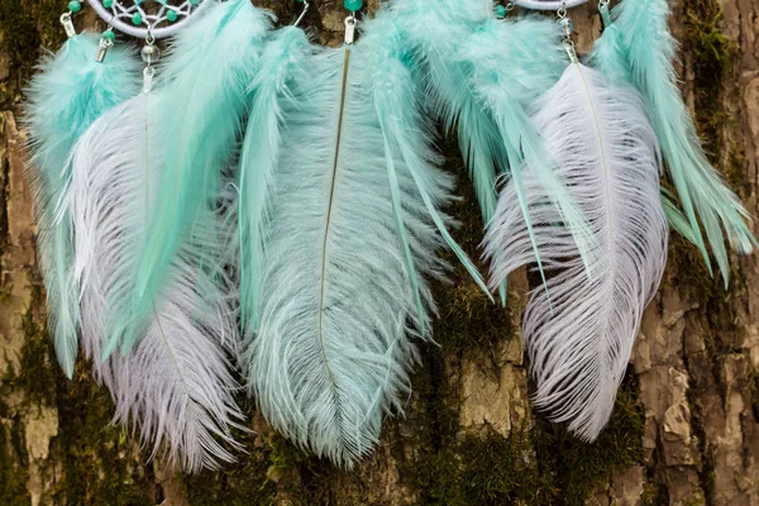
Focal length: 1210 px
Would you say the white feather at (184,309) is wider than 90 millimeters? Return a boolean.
False
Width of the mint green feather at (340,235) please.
85 millimeters
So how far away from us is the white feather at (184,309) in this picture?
454 millimeters
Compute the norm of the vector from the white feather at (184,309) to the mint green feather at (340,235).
65 millimeters
